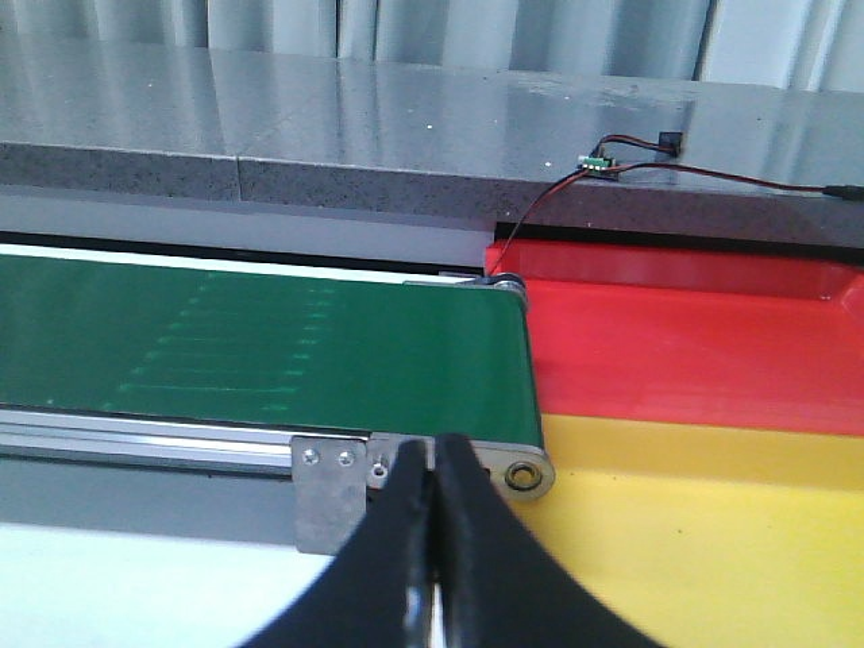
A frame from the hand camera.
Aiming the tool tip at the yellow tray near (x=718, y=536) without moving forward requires 14 centimetres to the right and 15 centimetres down.
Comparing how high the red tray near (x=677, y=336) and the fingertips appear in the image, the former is higher.
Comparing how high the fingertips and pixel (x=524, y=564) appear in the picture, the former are higher.
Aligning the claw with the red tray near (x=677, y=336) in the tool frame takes 19 centimetres to the right and 13 centimetres down.
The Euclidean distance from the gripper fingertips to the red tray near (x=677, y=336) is 44 centimetres.
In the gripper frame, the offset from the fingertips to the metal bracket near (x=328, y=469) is 5 centimetres to the left, 10 centimetres down and 15 centimetres forward.
